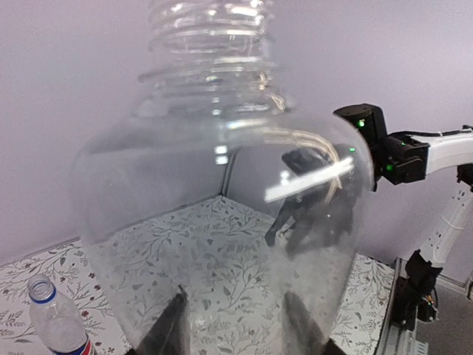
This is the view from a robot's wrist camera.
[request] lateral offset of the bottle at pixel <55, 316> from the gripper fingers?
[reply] Left 18.1 centimetres.
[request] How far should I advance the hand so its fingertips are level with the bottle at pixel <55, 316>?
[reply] 4.0 centimetres.
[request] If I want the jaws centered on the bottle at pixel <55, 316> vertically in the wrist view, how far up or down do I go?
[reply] Down 12.0 centimetres.
